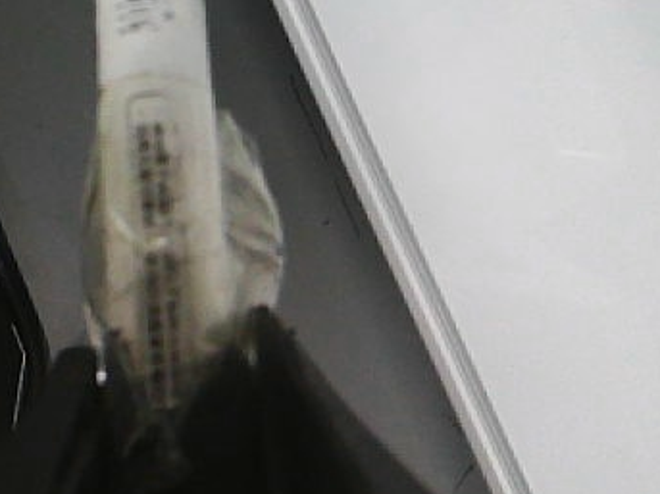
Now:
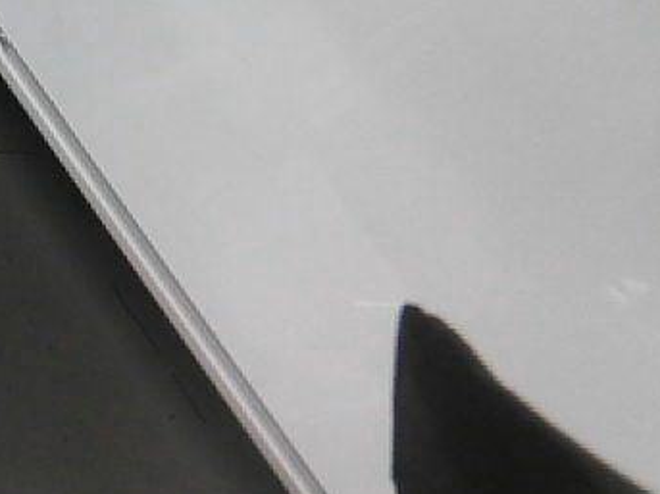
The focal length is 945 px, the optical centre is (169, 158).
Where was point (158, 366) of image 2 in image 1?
[322, 170]
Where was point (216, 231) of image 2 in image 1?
[439, 112]
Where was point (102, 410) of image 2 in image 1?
hidden
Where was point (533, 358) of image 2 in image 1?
out of view
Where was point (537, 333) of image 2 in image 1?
out of view
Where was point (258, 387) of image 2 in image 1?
[448, 299]
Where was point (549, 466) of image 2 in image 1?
on the gripper
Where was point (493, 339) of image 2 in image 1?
out of view
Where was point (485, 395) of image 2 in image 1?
on the gripper
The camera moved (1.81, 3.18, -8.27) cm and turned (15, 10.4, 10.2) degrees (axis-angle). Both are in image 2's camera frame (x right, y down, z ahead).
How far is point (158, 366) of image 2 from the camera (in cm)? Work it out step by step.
In image 1: (322, 170)
Lens distortion: small
With the camera's turn undone = (322, 170) rotated by (-15, -10.4, -10.2) degrees = (174, 409)
Shift in y = 409 − 366 = 43 px
Pixels from centre = 409 − 158 = 251 px
Depth = (focal length × move down − pixels from centre × move ahead) ÷ shift = (945 × 3.18 − 251 × (-8.27)) ÷ 43 = (3005.1 − (-2075.77)) ÷ 43 = 5080.87 ÷ 43 = 118.2 cm
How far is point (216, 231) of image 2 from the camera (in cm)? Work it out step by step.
In image 1: (439, 112)
Lens distortion: small
With the camera's turn undone = (439, 112) rotated by (-15, -10.4, -10.2) degrees = (273, 327)
Shift in y = 327 − 231 = 96 px
Pixels from centre = 327 − 158 = 169 px
Depth = (focal length × move down − pixels from centre × move ahead) ÷ shift = (945 × 3.18 − 169 × (-8.27)) ÷ 96 = (3005.1 − (-1397.63)) ÷ 96 = 4402.73 ÷ 96 = 45.9 cm
